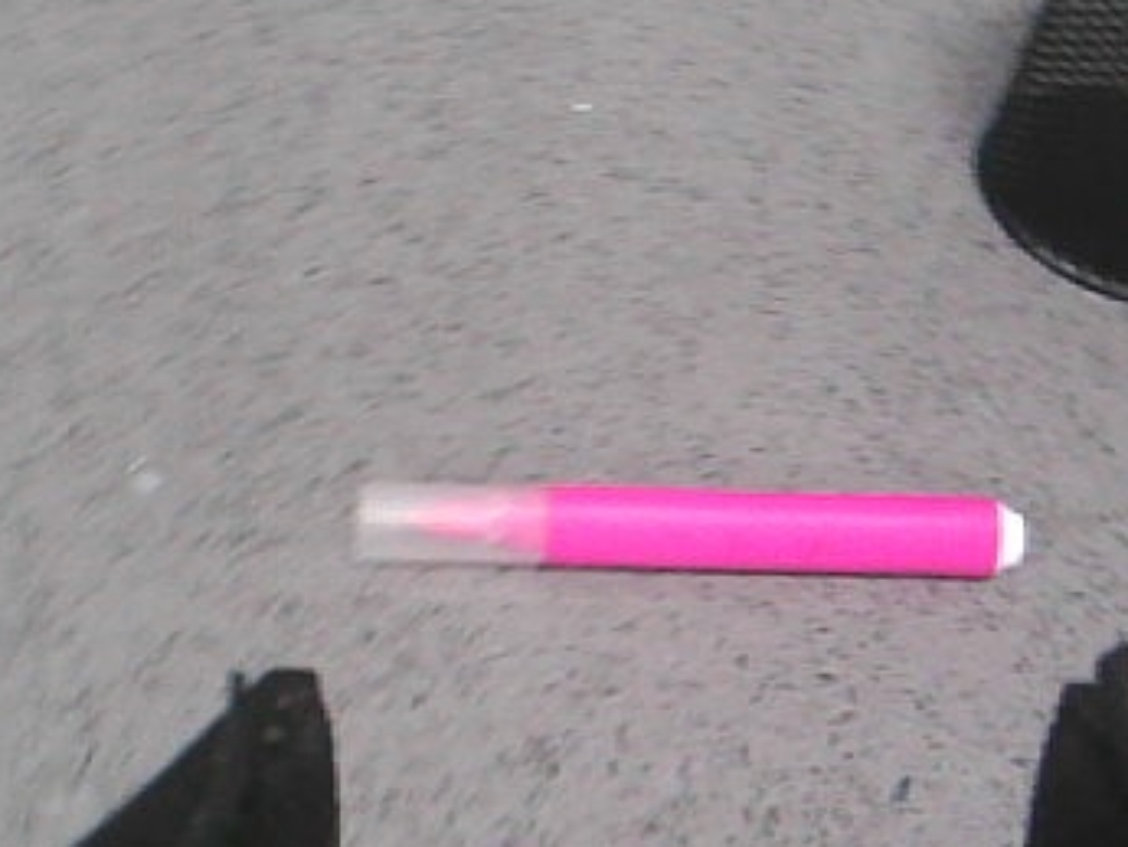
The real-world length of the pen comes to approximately 13.1 centimeters.
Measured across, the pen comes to 1.6 centimeters.
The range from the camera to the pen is 30.5 centimeters.
